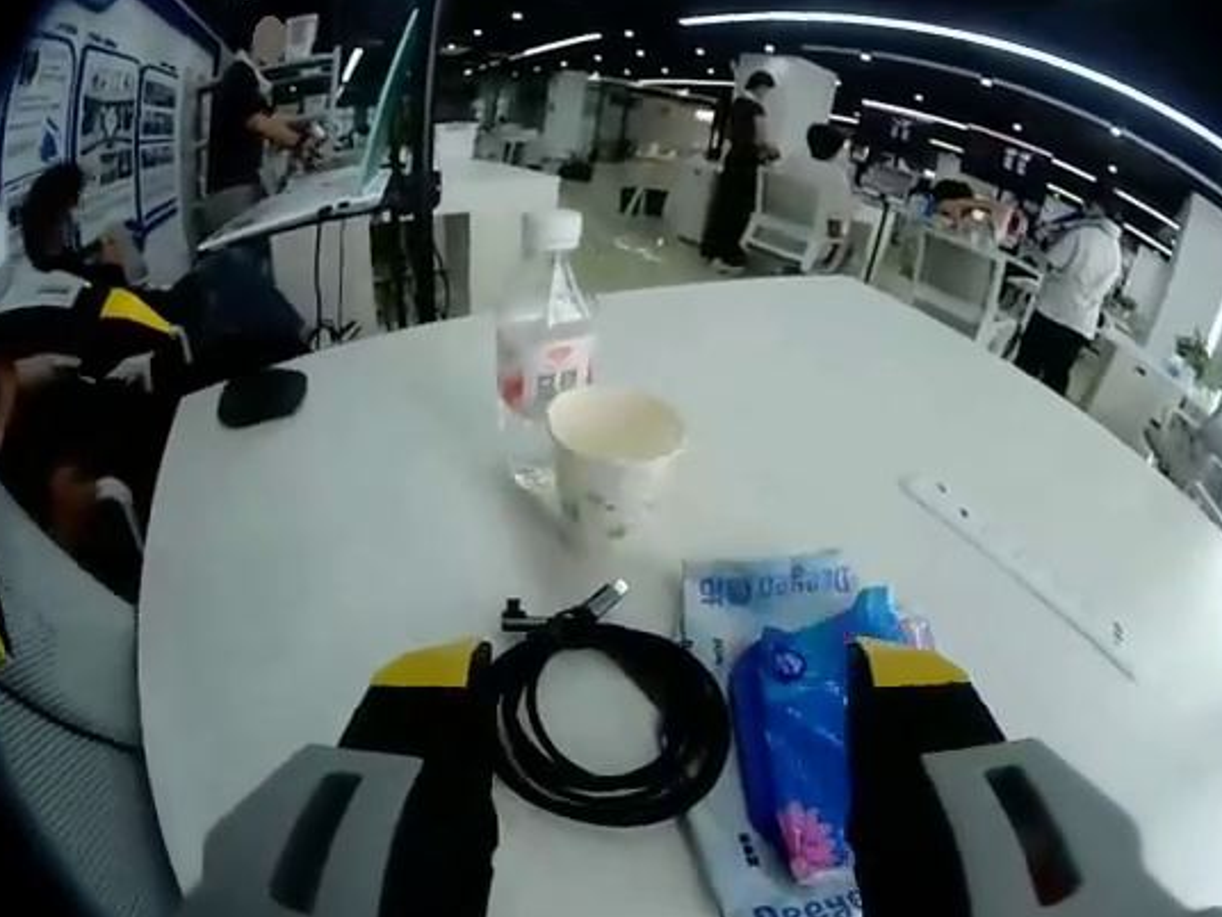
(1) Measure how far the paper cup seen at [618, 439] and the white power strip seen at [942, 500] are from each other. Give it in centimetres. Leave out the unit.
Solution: 29.2
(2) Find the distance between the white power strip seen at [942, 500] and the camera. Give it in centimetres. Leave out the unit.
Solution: 36.9
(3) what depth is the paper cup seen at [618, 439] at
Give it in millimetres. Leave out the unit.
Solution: 258
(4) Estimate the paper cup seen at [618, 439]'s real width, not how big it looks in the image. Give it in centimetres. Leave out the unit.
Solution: 5.6
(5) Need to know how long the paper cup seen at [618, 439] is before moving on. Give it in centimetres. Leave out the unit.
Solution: 8.4
